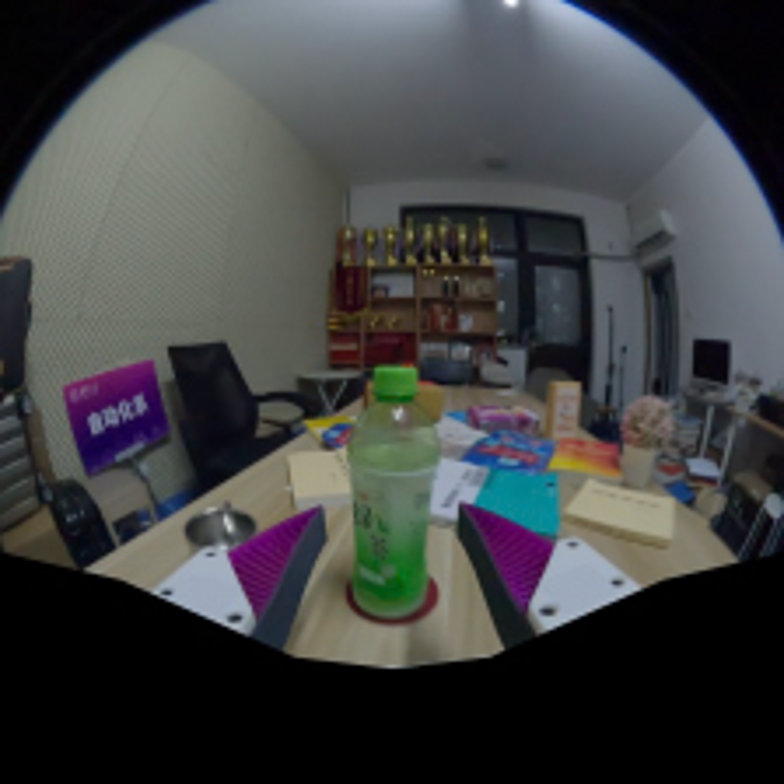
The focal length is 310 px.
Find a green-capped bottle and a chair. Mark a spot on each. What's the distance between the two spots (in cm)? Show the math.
Green-capped bottle: pixel (393, 484), depth: about 19.0 cm
Chair: pixel (232, 404), depth: about 141.5 cm
Gap across the image: about 82.6 cm
Depth gap = 141.5 - 19.0 = 122.5 cm
Distance = sqrt(gap across the image^2 + depth gap^2) = sqrt(82.6^2 + 122.5^2) = 147.7 cm
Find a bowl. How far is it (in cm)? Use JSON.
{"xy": [218, 530], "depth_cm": 24.7}
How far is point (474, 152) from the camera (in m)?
2.32
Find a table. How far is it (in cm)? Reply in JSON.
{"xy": [271, 498], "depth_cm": 42.0}
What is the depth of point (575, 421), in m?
0.70
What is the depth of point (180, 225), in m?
1.17
